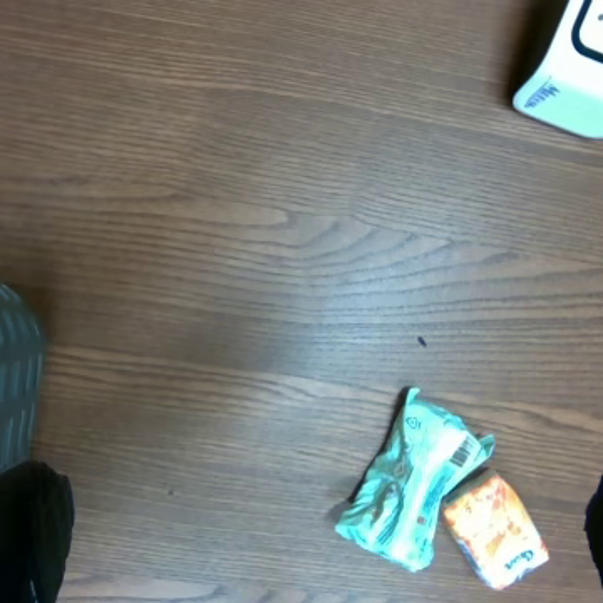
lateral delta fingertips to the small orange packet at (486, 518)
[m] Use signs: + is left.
-0.120

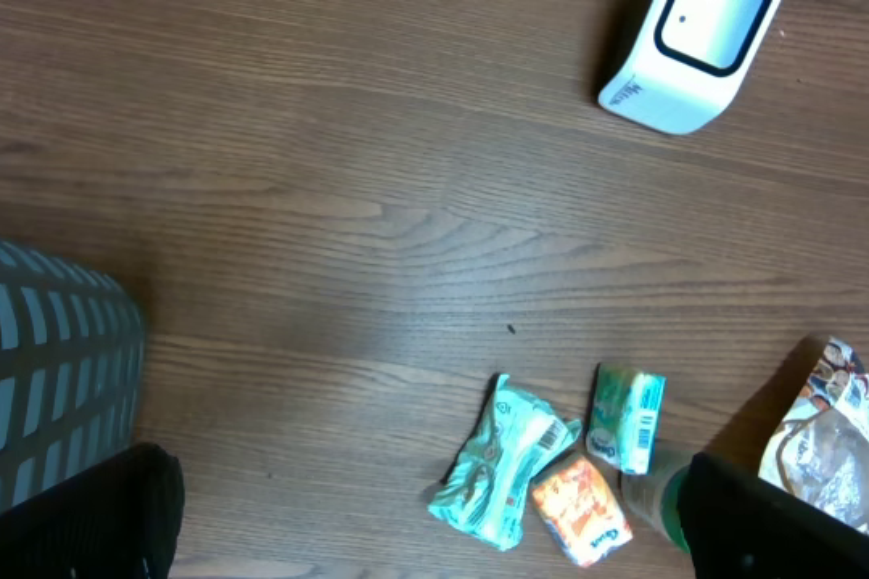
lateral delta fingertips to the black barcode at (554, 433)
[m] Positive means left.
-0.100

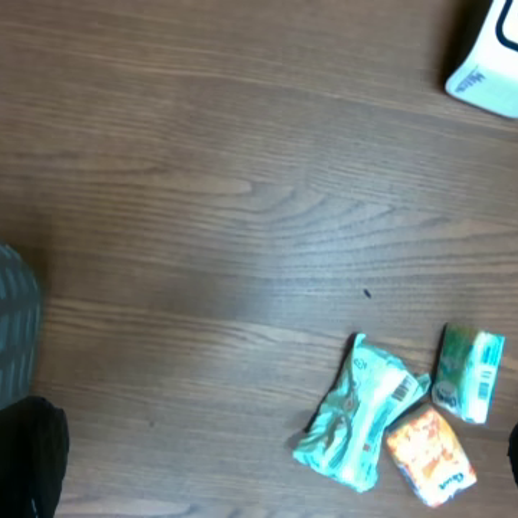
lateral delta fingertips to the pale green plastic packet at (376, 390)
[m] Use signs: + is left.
-0.078

